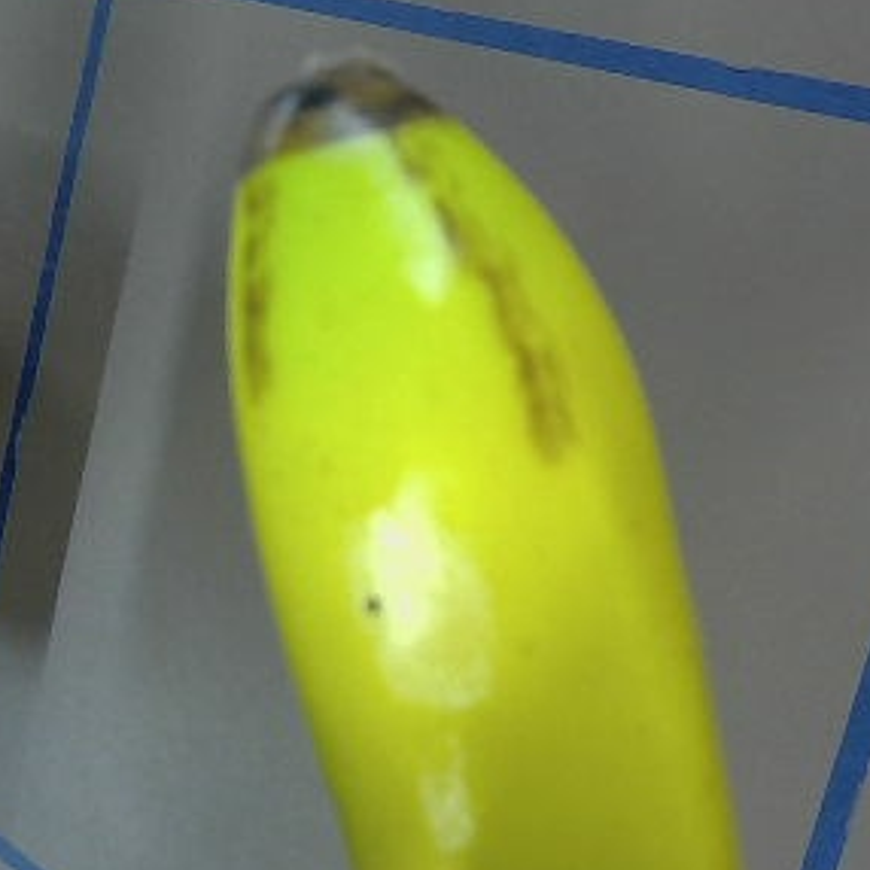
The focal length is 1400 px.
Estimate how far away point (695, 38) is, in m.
0.445
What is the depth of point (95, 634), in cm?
60.8
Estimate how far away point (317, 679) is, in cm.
13.1
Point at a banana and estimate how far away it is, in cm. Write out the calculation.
Location: (494, 628)
Endpoints: (280, 631), (681, 544)
Size in the image = sqrt((681 - 280)^2 + (631 - 544)^2) = 410 px
Actual size: about 3.9 cm
Distance = focal length * actual size / size in the image = 1400 * 3.9 / 410 = 13.3 cm
